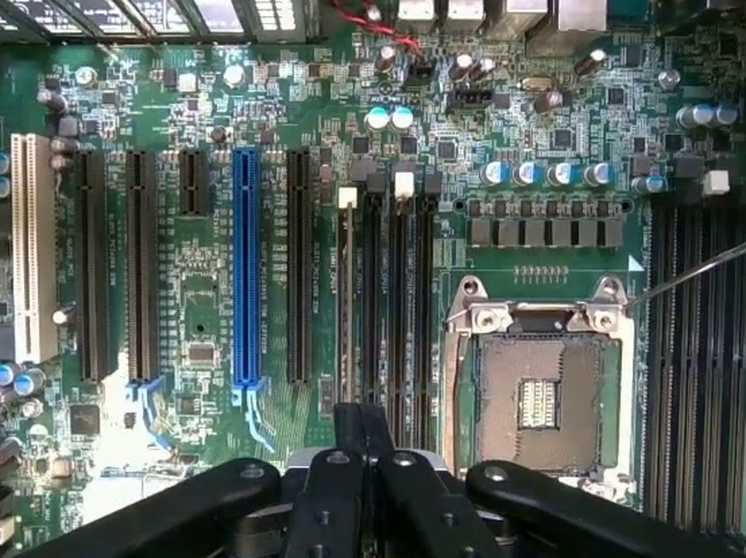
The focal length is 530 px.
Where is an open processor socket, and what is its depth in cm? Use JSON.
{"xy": [540, 391], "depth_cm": 21.1}
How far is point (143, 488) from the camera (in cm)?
21.5
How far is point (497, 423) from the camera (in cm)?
21.1
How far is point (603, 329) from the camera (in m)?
0.206
